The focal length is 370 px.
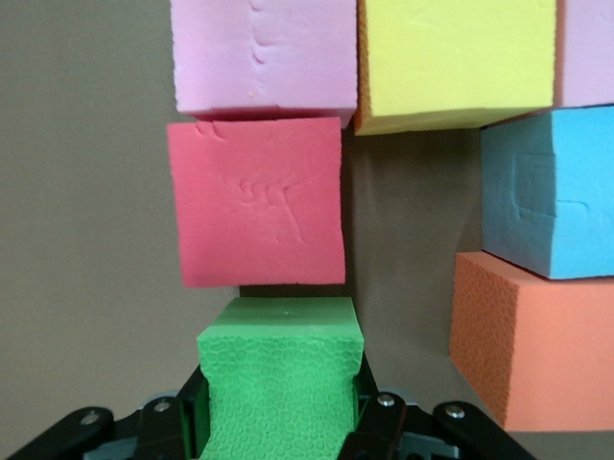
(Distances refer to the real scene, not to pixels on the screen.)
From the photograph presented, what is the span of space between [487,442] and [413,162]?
129mm

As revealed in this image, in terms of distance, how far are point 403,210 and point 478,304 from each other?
57 millimetres

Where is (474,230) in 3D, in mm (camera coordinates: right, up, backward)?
(86, 0, -191)

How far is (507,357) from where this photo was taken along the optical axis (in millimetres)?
140

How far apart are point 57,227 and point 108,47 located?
97mm

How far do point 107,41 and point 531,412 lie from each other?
24.9cm

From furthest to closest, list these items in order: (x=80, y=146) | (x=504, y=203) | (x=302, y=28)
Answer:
(x=80, y=146), (x=504, y=203), (x=302, y=28)

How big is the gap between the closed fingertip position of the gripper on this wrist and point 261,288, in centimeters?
4.7

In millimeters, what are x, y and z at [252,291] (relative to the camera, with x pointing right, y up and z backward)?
(-30, -33, -199)

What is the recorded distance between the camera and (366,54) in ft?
0.406

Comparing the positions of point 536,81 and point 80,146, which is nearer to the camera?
point 536,81

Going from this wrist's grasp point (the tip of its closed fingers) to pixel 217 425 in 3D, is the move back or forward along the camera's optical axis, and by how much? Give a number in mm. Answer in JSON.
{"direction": "back", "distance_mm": 33}

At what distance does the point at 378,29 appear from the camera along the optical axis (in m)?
0.122

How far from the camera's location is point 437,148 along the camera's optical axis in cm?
18.5

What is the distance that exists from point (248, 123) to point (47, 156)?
13.1 centimetres

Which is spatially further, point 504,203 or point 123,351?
point 123,351

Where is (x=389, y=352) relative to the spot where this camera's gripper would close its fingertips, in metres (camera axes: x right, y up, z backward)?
(0.055, -0.007, -0.040)

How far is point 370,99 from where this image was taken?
0.125 meters

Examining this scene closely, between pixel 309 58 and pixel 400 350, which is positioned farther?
pixel 400 350

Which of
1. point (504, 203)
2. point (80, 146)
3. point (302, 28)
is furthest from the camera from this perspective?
point (80, 146)

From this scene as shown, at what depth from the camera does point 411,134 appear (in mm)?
184

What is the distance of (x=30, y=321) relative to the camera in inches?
8.06

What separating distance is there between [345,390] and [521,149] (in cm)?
11.6

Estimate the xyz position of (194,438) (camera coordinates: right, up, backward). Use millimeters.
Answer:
(-38, -69, -121)

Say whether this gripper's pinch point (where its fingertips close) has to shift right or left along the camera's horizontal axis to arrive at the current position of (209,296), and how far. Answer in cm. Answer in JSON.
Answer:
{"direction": "left", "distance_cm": 4.3}

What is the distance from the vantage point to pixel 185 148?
0.130m

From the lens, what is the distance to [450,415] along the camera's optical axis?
104mm
